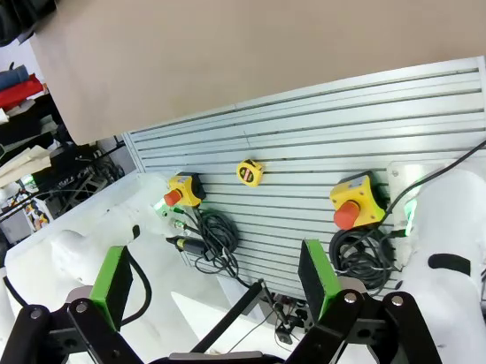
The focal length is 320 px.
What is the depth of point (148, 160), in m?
1.01
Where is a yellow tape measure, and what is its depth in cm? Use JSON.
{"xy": [250, 170], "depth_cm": 70.1}
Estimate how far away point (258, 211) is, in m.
0.78
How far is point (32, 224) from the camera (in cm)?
334.3
